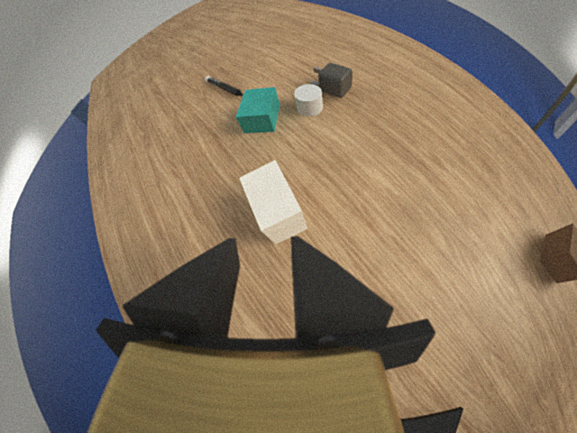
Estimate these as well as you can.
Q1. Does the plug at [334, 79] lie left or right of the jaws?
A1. Right, no doubt.

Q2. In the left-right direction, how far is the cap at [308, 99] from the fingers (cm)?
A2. 3.9 cm right, roughly.

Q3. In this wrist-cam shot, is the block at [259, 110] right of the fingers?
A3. no

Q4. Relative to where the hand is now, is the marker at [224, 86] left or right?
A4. Should be left.

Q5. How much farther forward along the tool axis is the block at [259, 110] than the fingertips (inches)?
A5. Approximately 7.8 in.

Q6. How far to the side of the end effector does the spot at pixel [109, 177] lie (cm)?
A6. Roughly 31.4 cm left for the spot at pixel [109, 177].

